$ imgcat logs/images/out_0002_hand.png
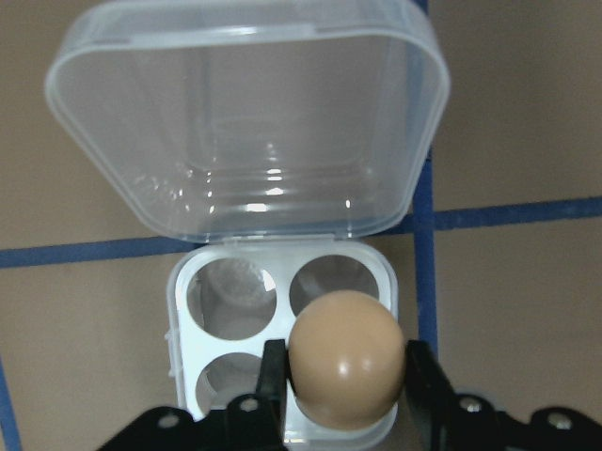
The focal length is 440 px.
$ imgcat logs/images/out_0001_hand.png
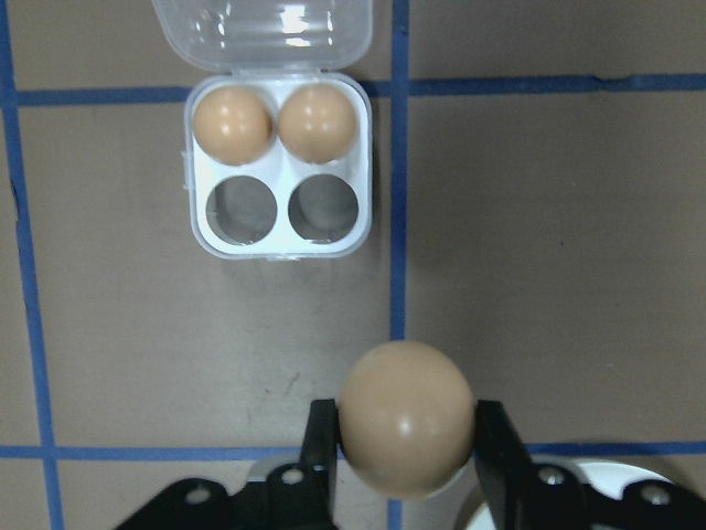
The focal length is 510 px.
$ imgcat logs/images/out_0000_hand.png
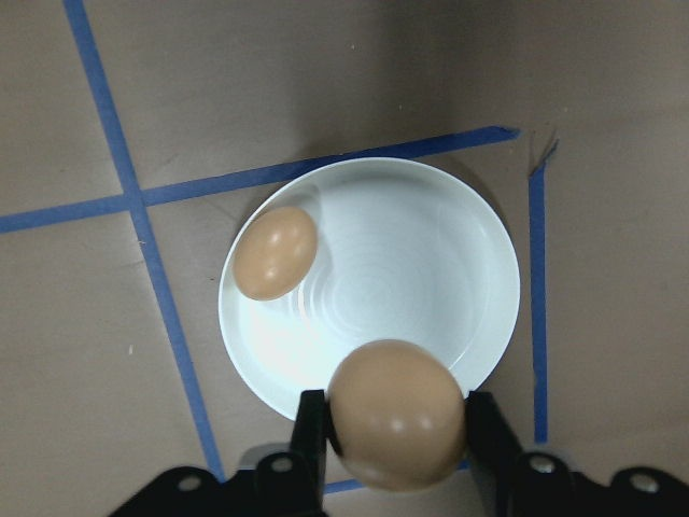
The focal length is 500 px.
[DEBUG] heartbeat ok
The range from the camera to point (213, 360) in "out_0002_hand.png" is 9 in.
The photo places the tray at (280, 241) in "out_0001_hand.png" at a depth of 12 in.
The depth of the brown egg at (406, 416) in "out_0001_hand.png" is 5 in.
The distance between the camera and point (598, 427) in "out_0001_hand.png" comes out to 14 in.
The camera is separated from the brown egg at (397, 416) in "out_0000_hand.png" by 5 in.
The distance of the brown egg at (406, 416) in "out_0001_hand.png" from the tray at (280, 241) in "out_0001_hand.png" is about 7 in.
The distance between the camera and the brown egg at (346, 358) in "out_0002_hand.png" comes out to 5 in.
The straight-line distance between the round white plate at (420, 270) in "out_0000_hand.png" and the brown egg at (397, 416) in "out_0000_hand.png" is 6 in.
